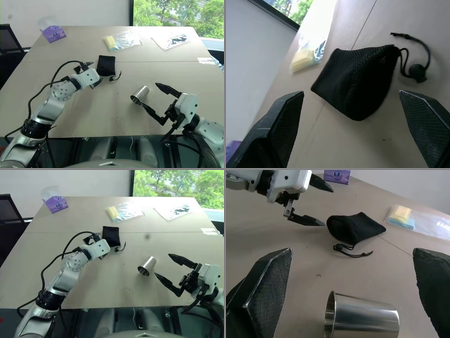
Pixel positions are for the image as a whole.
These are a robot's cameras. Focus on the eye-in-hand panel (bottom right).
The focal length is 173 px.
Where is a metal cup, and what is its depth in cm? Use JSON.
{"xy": [362, 320], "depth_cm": 18.9}
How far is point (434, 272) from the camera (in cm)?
7.8
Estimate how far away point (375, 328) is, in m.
0.191
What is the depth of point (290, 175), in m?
0.263
